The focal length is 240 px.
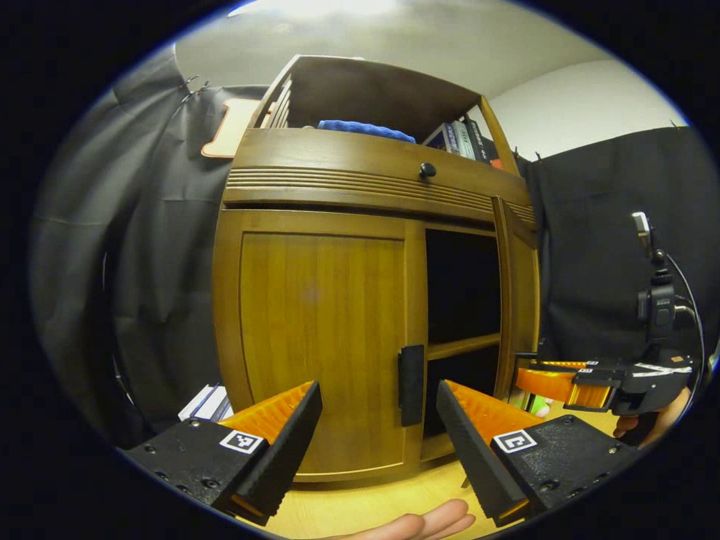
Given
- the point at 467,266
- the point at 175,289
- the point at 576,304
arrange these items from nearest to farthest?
1. the point at 467,266
2. the point at 175,289
3. the point at 576,304

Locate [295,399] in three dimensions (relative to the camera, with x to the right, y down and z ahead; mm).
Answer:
(-40, 87, 121)

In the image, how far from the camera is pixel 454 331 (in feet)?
1.129

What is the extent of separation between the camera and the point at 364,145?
30.9 centimetres

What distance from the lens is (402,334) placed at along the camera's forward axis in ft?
0.966

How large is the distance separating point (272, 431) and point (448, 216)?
34.9 centimetres

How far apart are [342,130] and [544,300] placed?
1.179 m

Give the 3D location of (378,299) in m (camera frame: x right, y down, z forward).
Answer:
(0.022, 0.041, 0.290)

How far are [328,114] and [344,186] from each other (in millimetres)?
562

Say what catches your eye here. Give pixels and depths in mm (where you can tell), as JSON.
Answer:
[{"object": "shelf", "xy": [463, 347], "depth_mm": 325}, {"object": "black handle", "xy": [412, 384], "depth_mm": 263}, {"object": "drawer knob", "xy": [427, 170], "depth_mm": 310}, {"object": "stand", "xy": [655, 299]}, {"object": "wooden shoe cabinet", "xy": [322, 176], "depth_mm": 284}, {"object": "blue cloth", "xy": [366, 128], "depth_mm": 342}]

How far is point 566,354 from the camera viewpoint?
723mm

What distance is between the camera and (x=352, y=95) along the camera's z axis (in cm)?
53.7

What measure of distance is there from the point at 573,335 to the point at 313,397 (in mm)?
1158

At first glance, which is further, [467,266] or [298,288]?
[467,266]

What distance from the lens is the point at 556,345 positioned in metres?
0.797

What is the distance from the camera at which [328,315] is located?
27.1 cm

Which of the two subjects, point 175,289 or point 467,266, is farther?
point 175,289

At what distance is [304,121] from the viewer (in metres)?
0.638
